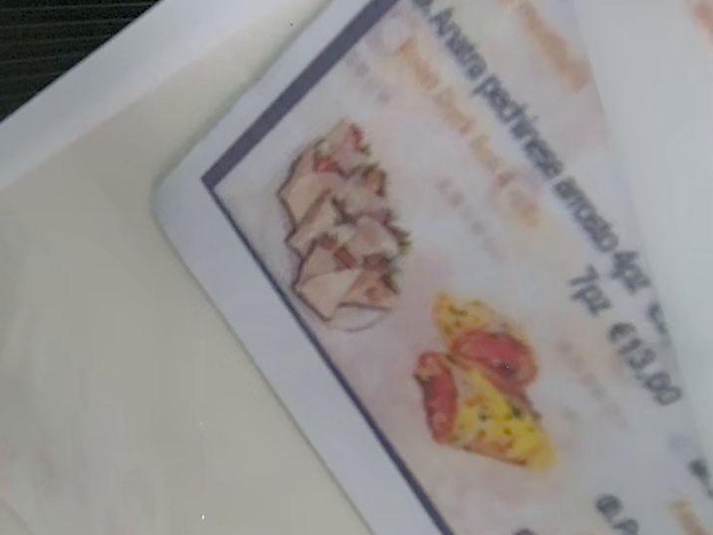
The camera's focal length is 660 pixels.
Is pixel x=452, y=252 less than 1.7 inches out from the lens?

No.

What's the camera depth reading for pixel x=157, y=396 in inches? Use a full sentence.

Along the camera's viewing axis, pixel x=157, y=396 is 4.9 inches out.

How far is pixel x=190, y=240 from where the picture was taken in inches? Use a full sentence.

Looking through the camera, pixel x=190, y=240 is about 4.6 inches away.

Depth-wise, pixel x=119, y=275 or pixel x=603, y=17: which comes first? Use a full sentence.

Of the two, pixel x=119, y=275 and pixel x=603, y=17, the one nearest the camera is pixel x=603, y=17.

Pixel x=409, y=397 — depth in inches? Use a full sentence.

The distance from the camera to pixel x=409, y=397 is 4.5 inches.

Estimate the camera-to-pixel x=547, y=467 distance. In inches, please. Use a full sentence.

Along the camera's viewing axis, pixel x=547, y=467 is 4.4 inches out.

